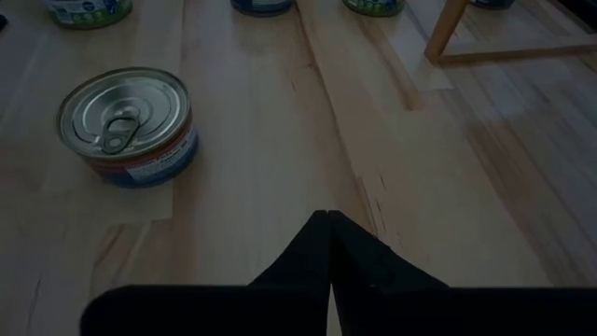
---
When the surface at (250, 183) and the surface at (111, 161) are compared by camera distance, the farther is the surface at (250, 183).
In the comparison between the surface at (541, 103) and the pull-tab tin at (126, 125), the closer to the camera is the pull-tab tin at (126, 125).
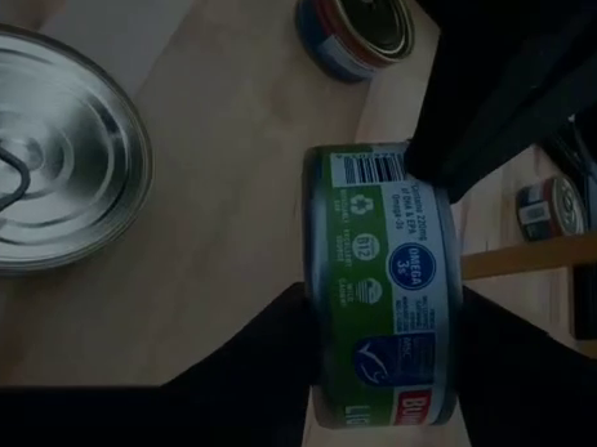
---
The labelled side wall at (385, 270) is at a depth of 88 mm.
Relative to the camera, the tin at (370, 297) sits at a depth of 87 mm.
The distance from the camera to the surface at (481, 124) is 90 mm.
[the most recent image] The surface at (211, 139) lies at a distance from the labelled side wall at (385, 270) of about 174 mm.
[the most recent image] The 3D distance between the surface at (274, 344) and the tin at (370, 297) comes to 26 mm.
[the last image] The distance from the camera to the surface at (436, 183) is 95 mm.
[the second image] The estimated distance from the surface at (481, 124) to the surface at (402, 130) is 270 mm.
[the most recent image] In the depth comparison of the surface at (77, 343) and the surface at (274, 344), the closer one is the surface at (274, 344).
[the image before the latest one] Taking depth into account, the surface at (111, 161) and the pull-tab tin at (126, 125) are 28 mm apart.
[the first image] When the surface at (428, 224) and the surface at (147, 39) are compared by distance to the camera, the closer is the surface at (428, 224).
